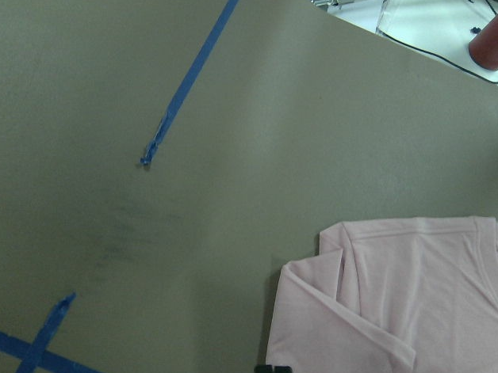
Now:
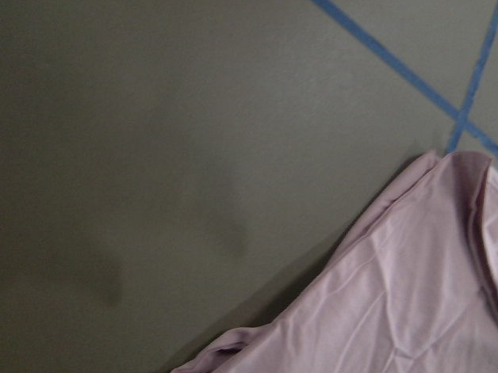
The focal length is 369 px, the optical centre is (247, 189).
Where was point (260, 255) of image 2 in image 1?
out of view
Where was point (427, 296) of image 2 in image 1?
out of view
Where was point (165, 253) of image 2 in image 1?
out of view
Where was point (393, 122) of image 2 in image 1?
out of view
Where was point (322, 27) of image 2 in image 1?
out of view
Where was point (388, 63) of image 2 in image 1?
out of view
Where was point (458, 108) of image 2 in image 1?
out of view
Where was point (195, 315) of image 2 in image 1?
out of view
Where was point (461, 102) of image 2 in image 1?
out of view
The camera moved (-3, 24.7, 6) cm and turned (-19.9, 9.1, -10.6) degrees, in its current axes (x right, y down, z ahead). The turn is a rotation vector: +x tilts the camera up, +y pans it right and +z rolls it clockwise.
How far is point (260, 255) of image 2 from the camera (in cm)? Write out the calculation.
Match in image 1: out of view, so can't triangulate
Depth by eye: about 22.5 cm
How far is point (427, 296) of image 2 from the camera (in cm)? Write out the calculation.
Match in image 1: out of view, so can't triangulate
Depth by eye: about 27.3 cm
